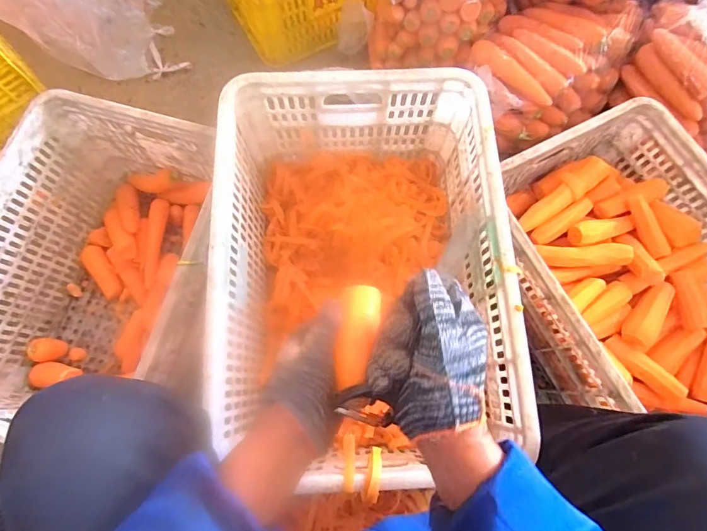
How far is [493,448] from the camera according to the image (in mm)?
305

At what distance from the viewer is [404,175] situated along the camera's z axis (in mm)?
885

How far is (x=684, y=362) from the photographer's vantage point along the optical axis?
744 millimetres

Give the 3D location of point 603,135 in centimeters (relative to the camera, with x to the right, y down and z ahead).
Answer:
(48.5, -25.1, 79.5)

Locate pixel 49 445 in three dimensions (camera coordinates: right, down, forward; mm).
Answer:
(-264, 156, 355)

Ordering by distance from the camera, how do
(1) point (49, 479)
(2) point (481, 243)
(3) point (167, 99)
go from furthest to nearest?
1. (3) point (167, 99)
2. (2) point (481, 243)
3. (1) point (49, 479)

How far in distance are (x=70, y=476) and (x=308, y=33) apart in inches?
39.92

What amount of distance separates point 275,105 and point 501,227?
0.440m

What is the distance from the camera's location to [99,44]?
3.508 feet

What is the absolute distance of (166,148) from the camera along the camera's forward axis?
0.765 m

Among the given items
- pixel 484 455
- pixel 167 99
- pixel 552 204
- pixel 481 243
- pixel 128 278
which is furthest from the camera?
pixel 167 99

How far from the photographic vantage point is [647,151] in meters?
0.774

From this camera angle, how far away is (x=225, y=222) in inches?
23.92

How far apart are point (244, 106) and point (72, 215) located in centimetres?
43.0

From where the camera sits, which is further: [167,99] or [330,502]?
[167,99]

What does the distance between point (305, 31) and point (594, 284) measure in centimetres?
86.3

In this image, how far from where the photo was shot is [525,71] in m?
0.855

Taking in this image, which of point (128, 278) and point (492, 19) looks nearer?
point (128, 278)

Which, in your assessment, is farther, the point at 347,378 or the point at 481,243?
the point at 481,243

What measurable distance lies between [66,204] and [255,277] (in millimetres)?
407

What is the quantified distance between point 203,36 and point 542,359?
1.148 meters

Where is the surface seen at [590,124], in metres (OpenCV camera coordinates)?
(0.405, -0.241, 0.699)

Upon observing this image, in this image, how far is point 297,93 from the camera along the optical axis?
0.692 meters
